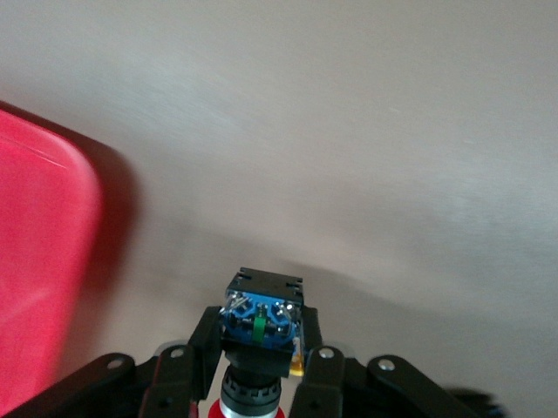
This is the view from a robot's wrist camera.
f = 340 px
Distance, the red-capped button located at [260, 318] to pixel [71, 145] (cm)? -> About 15.5 cm apart.
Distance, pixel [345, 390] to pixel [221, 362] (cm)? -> About 14.2 cm apart.
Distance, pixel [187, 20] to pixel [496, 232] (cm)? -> About 21.6 cm apart.
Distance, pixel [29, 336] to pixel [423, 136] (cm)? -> About 29.3 cm apart.
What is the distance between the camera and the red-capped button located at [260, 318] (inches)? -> 5.7 in, roughly.
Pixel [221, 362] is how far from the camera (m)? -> Around 0.223 m.
